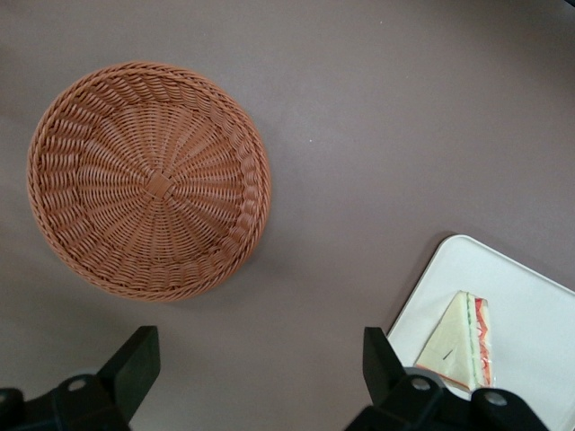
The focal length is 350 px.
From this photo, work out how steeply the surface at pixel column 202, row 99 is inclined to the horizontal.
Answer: around 62 degrees
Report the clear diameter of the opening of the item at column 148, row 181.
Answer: around 11 inches
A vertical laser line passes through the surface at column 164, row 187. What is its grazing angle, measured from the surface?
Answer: around 89 degrees
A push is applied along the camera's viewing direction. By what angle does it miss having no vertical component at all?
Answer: around 80 degrees
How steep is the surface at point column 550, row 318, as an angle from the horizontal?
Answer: around 0 degrees
